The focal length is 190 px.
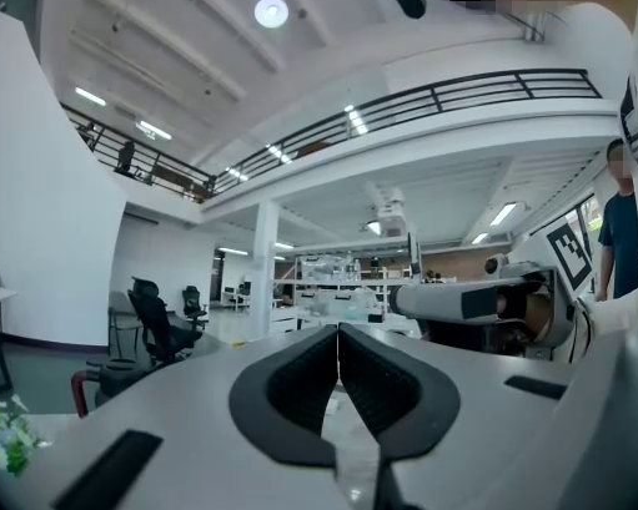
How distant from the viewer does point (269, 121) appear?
4.552m

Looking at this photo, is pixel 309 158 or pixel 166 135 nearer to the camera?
pixel 309 158

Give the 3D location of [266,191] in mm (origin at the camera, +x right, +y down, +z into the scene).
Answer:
(-850, -1004, 2854)

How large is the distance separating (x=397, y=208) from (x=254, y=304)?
2.294 metres

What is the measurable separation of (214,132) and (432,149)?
643.1 cm

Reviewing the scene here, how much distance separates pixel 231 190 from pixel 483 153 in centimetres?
398.8

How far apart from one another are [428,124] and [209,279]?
6.064 m

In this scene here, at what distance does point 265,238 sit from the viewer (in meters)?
2.717

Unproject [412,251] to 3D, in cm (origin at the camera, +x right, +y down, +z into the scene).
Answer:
(88.8, -2.2, 167.2)

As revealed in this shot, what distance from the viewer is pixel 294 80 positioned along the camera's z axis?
11.260 feet

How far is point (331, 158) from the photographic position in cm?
225.1

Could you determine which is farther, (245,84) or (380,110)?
(245,84)

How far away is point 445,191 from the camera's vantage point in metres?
2.804

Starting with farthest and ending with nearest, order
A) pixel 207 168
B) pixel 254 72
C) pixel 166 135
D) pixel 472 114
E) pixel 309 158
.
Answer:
pixel 207 168, pixel 166 135, pixel 254 72, pixel 309 158, pixel 472 114

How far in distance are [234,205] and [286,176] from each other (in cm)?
133.3

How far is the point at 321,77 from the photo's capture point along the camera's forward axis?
308.3 cm

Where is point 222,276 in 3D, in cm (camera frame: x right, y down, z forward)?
(-322.7, 76.1, 605.5)

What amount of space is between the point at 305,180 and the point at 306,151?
0.749 m

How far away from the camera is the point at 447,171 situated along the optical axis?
227.6cm

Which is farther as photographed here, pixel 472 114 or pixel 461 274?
pixel 461 274

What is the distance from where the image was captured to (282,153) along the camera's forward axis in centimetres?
333.7

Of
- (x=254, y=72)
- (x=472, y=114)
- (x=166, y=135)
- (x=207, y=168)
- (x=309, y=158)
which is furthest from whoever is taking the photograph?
(x=207, y=168)

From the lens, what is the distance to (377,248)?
2.196m
